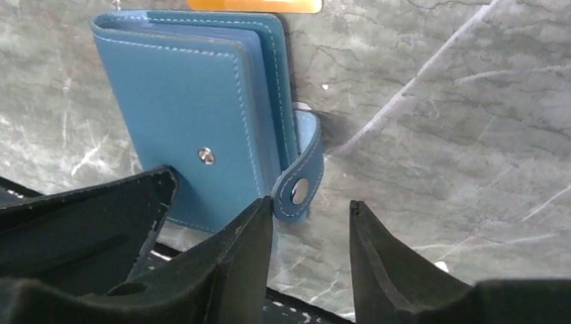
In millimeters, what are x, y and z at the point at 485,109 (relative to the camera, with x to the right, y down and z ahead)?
(74, -19, 152)

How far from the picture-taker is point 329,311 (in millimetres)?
267

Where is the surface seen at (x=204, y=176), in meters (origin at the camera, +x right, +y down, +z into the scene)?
(-0.035, 0.006, 0.191)

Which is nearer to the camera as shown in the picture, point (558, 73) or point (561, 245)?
point (558, 73)

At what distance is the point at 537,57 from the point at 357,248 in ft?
0.30

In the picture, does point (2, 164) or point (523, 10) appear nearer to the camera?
point (523, 10)

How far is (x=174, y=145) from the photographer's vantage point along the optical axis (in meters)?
0.19

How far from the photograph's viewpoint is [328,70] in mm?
166

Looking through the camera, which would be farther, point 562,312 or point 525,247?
point 525,247

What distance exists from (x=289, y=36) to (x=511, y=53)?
0.260ft

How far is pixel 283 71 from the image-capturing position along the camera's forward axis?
166 millimetres

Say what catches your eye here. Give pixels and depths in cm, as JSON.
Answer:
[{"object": "holder", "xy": [184, 115], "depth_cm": 17.2}]

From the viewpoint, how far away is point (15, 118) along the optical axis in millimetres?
252

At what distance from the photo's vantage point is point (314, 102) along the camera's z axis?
0.18 m

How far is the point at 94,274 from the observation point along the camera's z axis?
0.17 metres

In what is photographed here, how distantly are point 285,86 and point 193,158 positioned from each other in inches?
2.01

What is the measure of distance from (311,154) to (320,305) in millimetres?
133

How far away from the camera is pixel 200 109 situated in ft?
0.55
